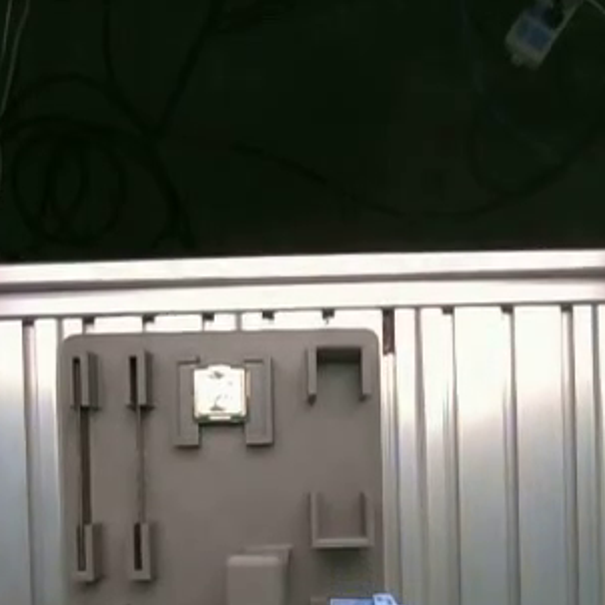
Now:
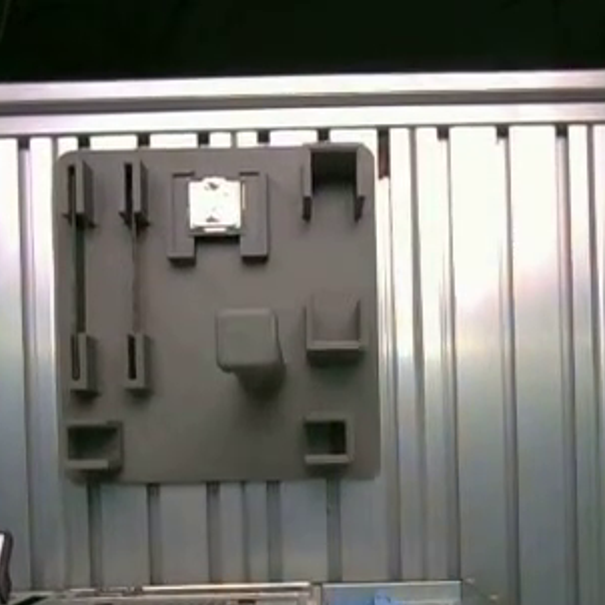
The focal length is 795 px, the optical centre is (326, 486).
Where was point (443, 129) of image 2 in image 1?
[448, 309]
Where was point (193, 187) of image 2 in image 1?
[198, 375]
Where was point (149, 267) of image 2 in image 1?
[154, 453]
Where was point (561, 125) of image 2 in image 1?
[566, 304]
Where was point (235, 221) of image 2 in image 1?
[240, 409]
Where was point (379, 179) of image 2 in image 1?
[384, 358]
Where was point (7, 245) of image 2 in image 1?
[12, 425]
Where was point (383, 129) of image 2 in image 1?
[388, 309]
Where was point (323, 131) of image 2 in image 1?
[328, 311]
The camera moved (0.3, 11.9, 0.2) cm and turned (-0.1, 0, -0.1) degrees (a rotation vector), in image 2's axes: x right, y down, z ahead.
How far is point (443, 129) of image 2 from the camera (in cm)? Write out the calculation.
Match in image 1: (448, 309)
Lens distortion: small
Without the rotation = (448, 309) rotated by (0.1, 0, 0.1) degrees = (448, 308)
Disparity in y = 308 - 129 = 179 px
Pixels from centre = 308 - 486 = -178 px
Depth = (focal length * move down - pixels from centre * move ahead) / disparity = (795 * 11.9 - (-178) * 0.2) / 179 = (9460.5 - (-35.6)) / 179 = 9496.1 / 179 = 53.1 cm
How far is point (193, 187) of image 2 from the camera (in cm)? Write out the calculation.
Match in image 1: (198, 375)
Lens distortion: small
Without the rotation = (198, 375) rotated by (0.1, 0, 0.1) degrees = (198, 373)
Disparity in y = 373 - 187 = 186 px
Pixels from centre = 373 - 486 = -113 px
Depth = (focal length * move down - pixels from centre * move ahead) / disparity = (795 * 11.9 - (-113) * 0.2) / 186 = (9460.5 - (-22.6)) / 186 = 9483.1 / 186 = 51.0 cm
